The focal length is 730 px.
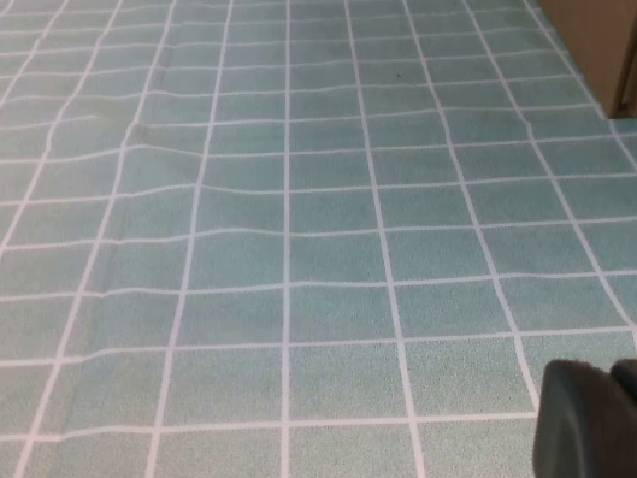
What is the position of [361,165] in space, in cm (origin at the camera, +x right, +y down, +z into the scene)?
(2.3, -3.9, 38.7)

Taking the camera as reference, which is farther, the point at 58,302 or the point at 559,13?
the point at 559,13

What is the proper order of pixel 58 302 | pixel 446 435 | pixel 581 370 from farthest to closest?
pixel 58 302 > pixel 446 435 > pixel 581 370

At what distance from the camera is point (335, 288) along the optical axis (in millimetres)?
311

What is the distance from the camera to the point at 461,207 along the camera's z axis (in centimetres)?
35.4

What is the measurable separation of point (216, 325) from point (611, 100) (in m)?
0.257

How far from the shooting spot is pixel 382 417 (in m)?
0.257

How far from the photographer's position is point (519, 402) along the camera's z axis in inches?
10.25

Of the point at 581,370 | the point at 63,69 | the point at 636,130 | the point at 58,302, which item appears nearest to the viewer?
the point at 581,370

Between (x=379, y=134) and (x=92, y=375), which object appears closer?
(x=92, y=375)

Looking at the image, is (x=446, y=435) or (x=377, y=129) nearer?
(x=446, y=435)

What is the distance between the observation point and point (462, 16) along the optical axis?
53.9 centimetres

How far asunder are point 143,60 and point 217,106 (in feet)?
0.291

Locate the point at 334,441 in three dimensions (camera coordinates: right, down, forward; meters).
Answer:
(0.005, 0.070, 0.250)

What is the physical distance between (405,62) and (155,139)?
0.173 meters

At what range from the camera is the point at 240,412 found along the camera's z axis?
0.261 metres

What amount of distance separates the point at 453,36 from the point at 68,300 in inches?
12.85

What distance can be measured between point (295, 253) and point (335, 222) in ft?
0.095

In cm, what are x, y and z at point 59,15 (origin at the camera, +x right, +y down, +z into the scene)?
(-19.8, -17.1, 56.8)

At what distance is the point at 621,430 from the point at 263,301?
223mm

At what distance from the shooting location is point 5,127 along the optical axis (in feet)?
1.426

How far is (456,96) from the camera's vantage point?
1.450 feet

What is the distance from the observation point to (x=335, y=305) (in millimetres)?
303
